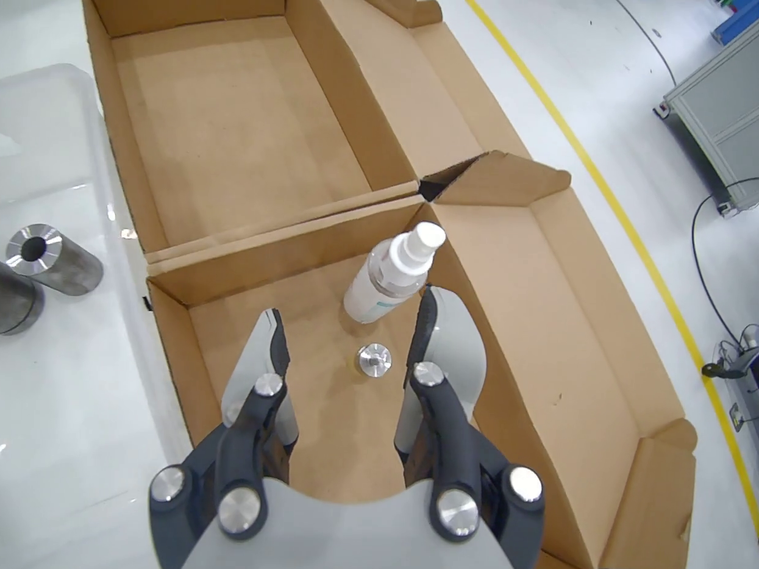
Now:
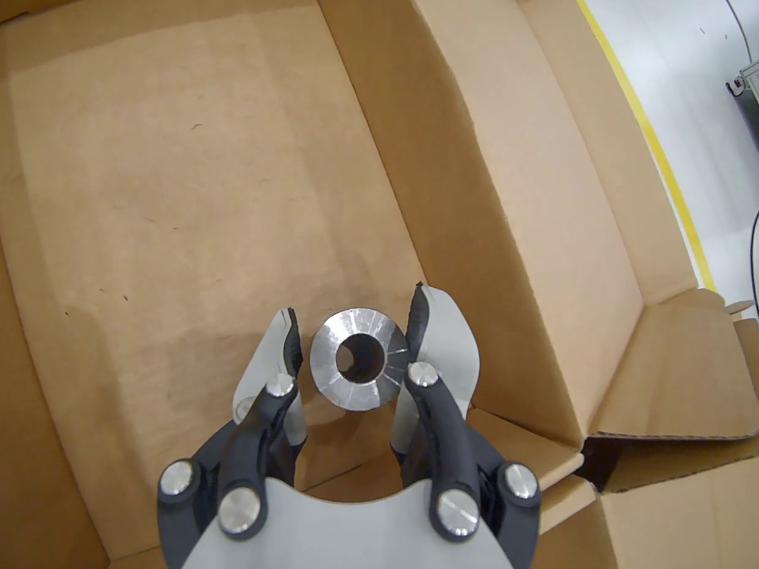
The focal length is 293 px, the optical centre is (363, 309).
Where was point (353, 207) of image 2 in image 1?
[315, 123]
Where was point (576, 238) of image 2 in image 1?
[422, 121]
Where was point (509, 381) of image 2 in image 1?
[392, 179]
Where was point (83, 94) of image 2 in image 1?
[176, 70]
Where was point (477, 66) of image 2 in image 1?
[364, 49]
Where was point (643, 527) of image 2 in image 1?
[471, 240]
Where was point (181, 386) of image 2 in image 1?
[225, 195]
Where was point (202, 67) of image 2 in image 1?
[236, 62]
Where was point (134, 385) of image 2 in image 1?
[201, 193]
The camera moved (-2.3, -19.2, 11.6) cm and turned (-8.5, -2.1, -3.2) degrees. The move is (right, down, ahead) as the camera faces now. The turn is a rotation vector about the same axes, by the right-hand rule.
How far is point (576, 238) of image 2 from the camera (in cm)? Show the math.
Same point in image 1: (422, 121)
Lens distortion: too large to triangulate
Depth ≈ 13.9 cm
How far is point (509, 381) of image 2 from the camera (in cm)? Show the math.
Same point in image 1: (392, 179)
Lens distortion: small
Corrected for the turn = (392, 179) rotated by (8.5, 2.1, 3.2) degrees = (415, 124)
Disparity in y = 124 - 381 = -257 px
Pixels from centre = 124 - 309 = -185 px
Depth = (focal length · move down - pixels from centre · move ahead) / disparity = (293 · (-19.2) - (-185) · 11.6) / (-257) = (-5625.6 - (-2146)) / (-257) = -3479.6 / (-257) = 13.5 cm
